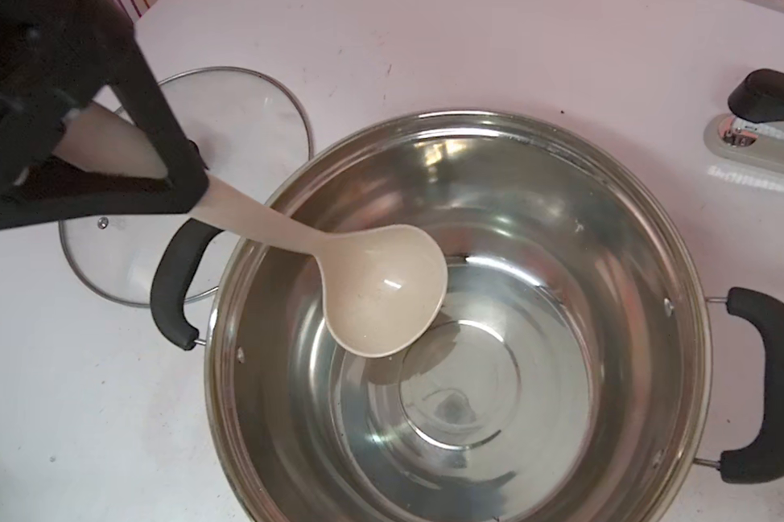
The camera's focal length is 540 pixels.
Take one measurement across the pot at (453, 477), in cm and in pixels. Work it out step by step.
Physical span ≈ 25.6 cm
Opposite edges: (233, 490), (682, 241)
Apparent span = √((682 − 233)² + (490 − 241)²) = 513 px
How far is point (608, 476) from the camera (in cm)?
28.2
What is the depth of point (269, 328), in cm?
35.2
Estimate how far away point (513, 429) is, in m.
0.37
